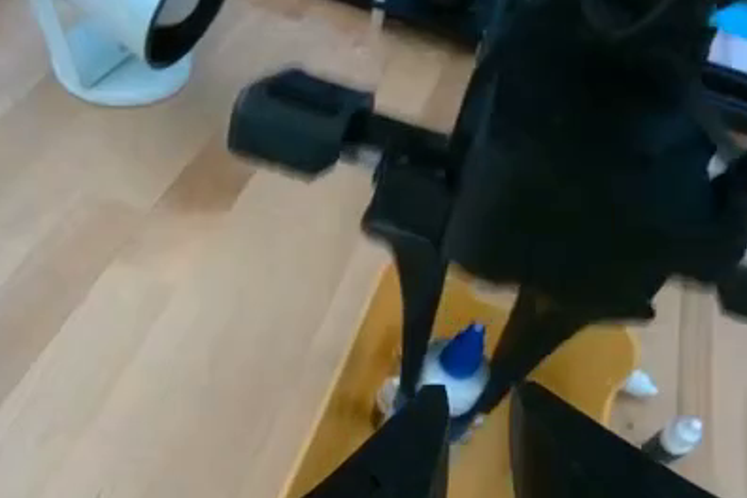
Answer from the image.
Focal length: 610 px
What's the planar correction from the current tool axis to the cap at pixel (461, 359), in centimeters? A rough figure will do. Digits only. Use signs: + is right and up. 1, -4
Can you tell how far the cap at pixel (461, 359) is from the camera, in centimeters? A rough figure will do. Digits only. 23
